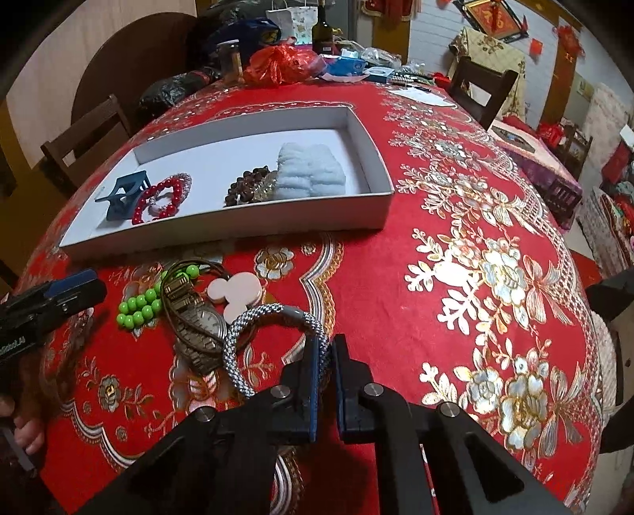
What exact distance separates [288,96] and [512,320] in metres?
0.557

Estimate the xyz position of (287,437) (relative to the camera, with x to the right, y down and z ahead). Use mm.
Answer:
(-10, 48, 63)

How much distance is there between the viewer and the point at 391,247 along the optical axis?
168mm

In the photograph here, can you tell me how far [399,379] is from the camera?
0.119m

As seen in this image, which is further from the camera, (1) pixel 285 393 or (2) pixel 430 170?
(2) pixel 430 170

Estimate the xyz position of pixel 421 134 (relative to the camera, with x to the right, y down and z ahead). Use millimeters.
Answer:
(152, -217, 289)

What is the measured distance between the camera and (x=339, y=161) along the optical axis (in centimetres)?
23.2

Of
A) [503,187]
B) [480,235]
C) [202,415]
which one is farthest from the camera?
[503,187]

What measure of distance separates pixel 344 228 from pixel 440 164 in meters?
0.172

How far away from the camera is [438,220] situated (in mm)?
184

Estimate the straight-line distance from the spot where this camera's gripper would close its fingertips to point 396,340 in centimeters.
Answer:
4.3

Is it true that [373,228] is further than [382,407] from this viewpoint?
Yes

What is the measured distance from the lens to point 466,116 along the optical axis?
387mm

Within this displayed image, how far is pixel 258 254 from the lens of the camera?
0.168 m

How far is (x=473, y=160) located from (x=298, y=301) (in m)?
0.303

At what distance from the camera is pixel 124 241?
0.158 meters

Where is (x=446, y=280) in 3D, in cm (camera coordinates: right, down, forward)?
(8.7, -0.1, 15.2)

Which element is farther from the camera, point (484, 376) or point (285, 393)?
point (484, 376)

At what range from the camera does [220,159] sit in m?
0.251

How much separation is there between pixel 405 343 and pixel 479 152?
0.330 meters

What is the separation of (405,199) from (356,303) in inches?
4.49

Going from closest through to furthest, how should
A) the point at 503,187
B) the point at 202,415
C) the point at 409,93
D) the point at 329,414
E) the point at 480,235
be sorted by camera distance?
the point at 202,415 < the point at 329,414 < the point at 480,235 < the point at 503,187 < the point at 409,93

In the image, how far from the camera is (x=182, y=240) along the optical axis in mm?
170

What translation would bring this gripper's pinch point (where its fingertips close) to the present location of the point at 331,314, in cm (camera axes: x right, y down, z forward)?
(0.6, -1.7, 1.2)

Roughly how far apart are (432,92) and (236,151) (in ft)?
2.118

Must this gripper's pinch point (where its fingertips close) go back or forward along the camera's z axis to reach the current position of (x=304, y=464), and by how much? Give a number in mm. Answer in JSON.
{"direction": "back", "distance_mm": 33}

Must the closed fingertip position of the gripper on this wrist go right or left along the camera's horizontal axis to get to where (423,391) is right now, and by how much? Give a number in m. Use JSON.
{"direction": "right", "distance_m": 0.055}
